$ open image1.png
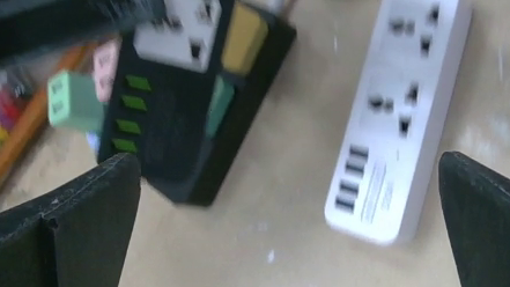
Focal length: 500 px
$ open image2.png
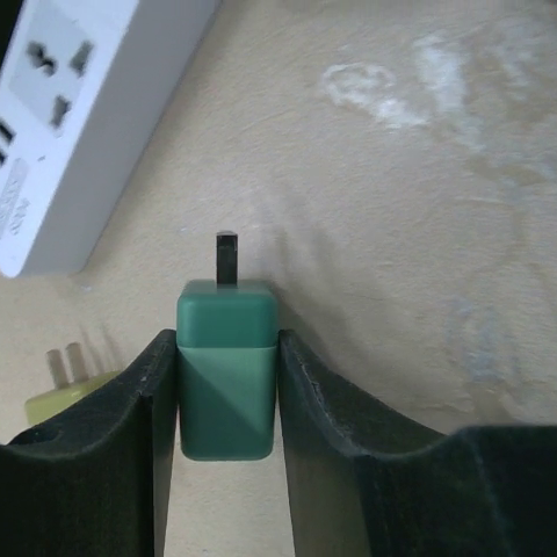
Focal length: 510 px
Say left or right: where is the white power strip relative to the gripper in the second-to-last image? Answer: Right.
